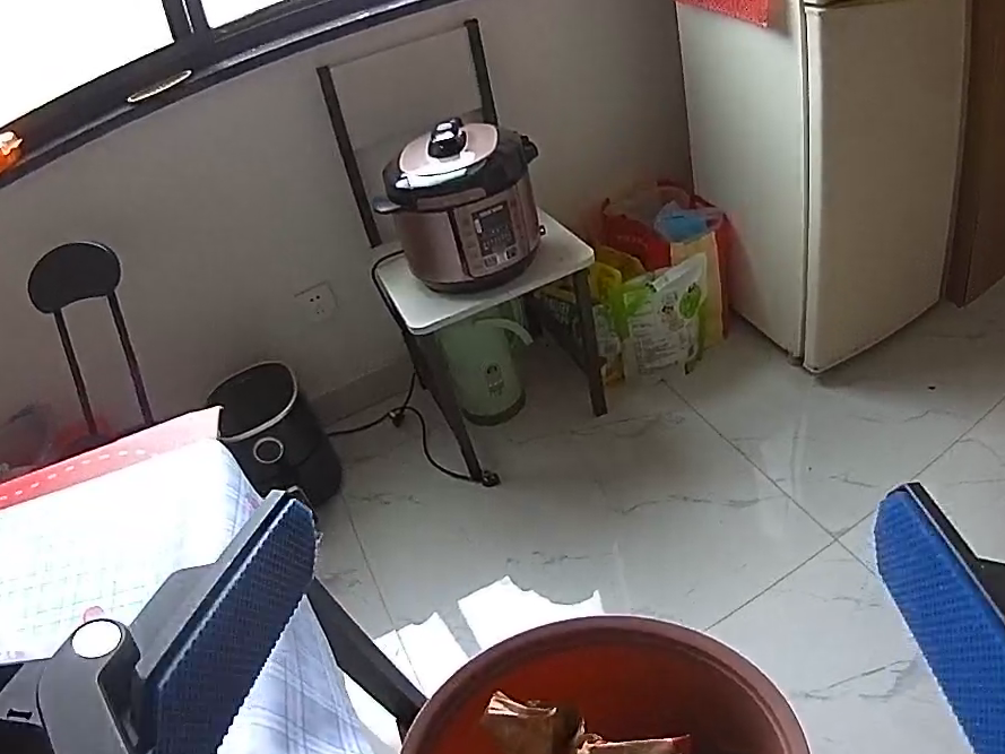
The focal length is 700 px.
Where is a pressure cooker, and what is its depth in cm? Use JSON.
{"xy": [459, 201], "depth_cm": 118.6}
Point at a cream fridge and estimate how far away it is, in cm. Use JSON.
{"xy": [830, 114], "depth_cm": 121.5}
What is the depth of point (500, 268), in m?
1.284
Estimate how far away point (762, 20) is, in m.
1.214
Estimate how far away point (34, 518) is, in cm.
53.7
